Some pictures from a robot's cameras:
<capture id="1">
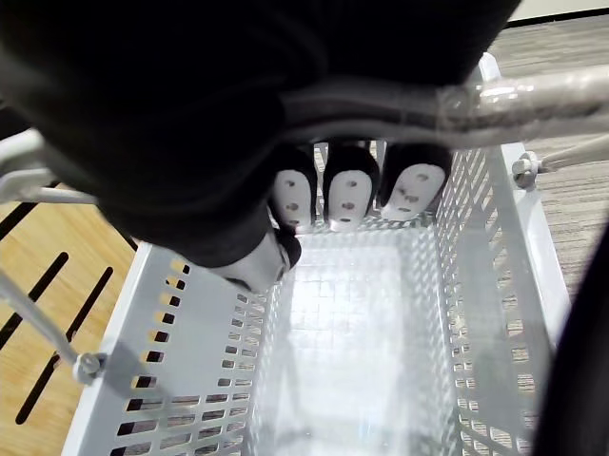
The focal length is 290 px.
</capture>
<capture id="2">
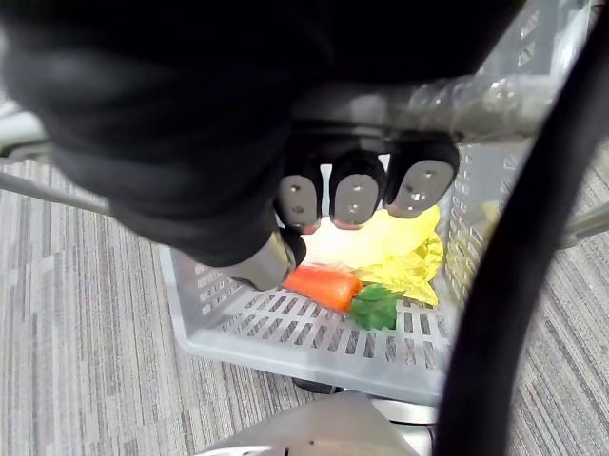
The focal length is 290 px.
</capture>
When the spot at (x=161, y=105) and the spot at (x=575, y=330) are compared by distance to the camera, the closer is the spot at (x=161, y=105).
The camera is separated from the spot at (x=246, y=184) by 7 cm.
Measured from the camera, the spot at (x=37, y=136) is 7 cm away.
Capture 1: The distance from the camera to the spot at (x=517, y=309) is 14 cm.
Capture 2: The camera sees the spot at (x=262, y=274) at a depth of 11 cm.
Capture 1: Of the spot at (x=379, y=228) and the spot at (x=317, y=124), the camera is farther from the spot at (x=379, y=228).
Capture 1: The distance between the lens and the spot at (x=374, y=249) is 37 cm.
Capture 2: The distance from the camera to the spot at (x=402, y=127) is 7 cm.
